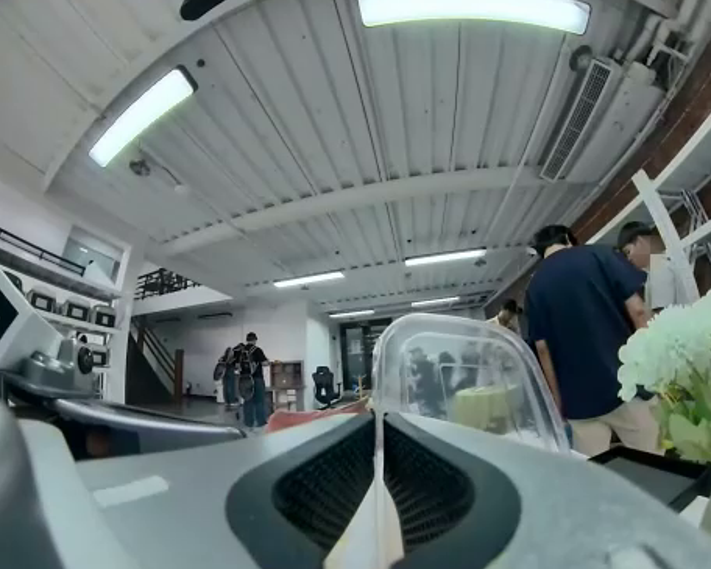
Q: which is nearer, the spot at (437, 270) or the spot at (219, 139)
A: the spot at (219, 139)
Q: which is nearer, the spot at (326, 117) or the spot at (307, 83)
A: the spot at (307, 83)
Q: which is nearer, the spot at (332, 100) or the spot at (194, 250)
A: the spot at (332, 100)
Q: the camera and the spot at (215, 162) more than 1 m apart? Return a boolean.
A: true
Q: Q: distance between the spot at (215, 162) and the spot at (326, 117)?
A: 1.17 m
Q: The spot at (219, 139) to the spot at (437, 270), how far?
A: 3.83 m
